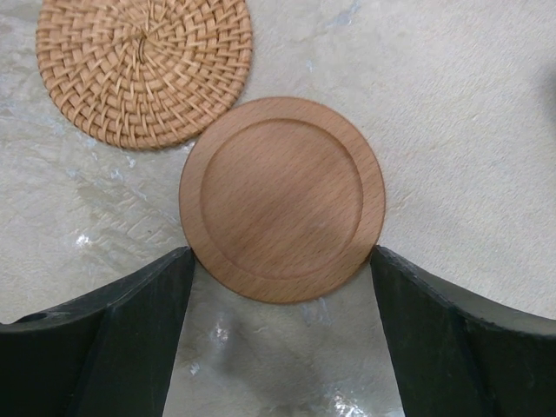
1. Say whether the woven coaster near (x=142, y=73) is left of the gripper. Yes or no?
Yes
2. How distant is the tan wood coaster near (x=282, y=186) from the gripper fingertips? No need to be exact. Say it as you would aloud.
Three centimetres
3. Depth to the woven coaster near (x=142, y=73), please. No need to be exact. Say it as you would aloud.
Fifteen centimetres
